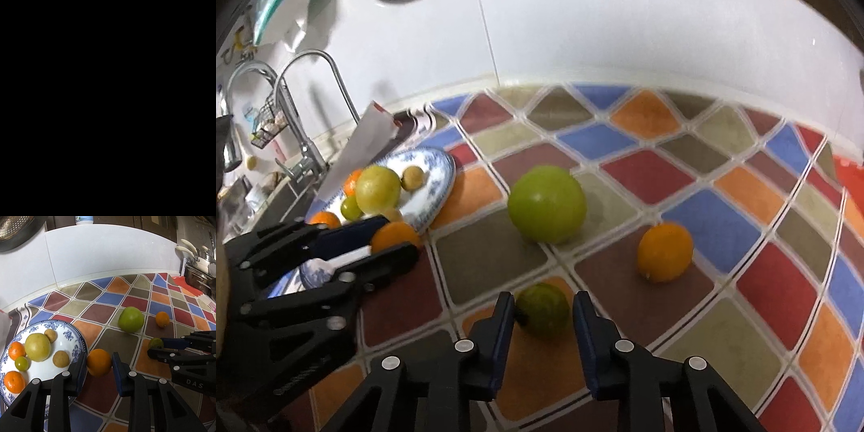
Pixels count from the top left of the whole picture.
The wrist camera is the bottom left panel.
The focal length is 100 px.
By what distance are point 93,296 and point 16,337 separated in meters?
0.26

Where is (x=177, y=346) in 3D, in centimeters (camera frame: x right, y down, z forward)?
(11.6, 3.6, 13.8)

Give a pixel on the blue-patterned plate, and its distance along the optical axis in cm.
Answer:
(73,335), 18.3 cm

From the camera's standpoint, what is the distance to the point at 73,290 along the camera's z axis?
299 millimetres

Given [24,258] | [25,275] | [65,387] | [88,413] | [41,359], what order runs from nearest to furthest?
[65,387] < [88,413] < [41,359] < [24,258] < [25,275]

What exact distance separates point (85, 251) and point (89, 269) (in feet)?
0.22

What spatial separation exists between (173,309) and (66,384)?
31.8cm

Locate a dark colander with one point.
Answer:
(10, 230)

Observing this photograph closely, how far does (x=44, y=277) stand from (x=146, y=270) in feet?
1.35

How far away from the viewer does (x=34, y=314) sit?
0.877ft

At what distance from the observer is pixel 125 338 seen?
0.19m

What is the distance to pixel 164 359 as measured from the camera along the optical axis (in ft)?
0.38

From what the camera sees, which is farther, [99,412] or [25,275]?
[25,275]

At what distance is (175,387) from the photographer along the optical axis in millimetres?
111

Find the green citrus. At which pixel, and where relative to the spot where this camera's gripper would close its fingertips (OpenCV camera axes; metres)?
[155, 343], offset (0.089, -0.011, 0.023)

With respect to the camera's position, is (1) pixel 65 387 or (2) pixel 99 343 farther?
(2) pixel 99 343

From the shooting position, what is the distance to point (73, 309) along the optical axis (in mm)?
269

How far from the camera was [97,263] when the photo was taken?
30.6 centimetres

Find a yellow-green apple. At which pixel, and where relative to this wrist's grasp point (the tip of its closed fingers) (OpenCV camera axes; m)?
[37, 347], offset (-0.099, -0.005, 0.002)

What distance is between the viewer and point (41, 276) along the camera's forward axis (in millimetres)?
245

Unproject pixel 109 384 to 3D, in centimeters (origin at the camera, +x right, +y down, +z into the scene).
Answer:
(0.4, 8.6, 12.8)
